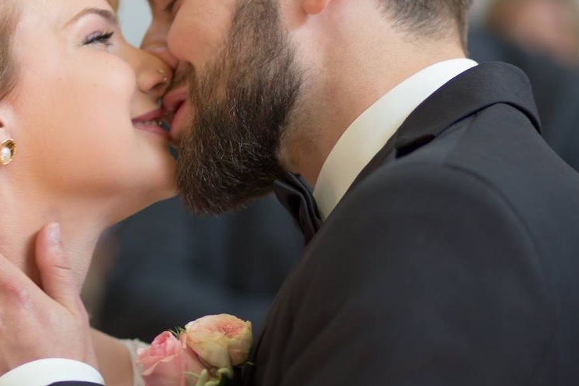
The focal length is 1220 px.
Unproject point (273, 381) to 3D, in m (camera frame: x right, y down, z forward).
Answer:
(-0.02, 0.23, 1.50)

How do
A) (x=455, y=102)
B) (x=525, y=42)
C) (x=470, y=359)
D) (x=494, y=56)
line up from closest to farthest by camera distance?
1. (x=470, y=359)
2. (x=455, y=102)
3. (x=494, y=56)
4. (x=525, y=42)

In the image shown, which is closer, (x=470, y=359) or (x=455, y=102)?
(x=470, y=359)

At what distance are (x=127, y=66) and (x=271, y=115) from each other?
9.5 inches

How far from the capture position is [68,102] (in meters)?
1.77

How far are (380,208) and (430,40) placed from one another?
1.57 ft

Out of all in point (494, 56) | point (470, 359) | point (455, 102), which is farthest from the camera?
point (494, 56)

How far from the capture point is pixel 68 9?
1817 mm

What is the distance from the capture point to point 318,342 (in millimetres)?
1373

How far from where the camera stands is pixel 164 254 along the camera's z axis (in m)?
3.13

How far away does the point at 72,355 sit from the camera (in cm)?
165

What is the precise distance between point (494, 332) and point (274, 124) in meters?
0.55

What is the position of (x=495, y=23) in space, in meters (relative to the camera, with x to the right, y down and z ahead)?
(0.79, -0.65, 4.78)

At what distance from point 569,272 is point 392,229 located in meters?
0.22

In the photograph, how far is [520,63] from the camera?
307 centimetres

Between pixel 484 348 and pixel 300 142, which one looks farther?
pixel 300 142

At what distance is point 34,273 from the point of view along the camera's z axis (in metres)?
1.82

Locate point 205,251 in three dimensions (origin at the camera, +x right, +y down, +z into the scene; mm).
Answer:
(-217, 151, 3147)

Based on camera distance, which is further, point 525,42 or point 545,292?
point 525,42

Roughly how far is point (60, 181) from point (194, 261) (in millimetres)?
1391

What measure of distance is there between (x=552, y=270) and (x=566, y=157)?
1.62m

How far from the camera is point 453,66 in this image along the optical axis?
173 cm

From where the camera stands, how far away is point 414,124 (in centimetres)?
160
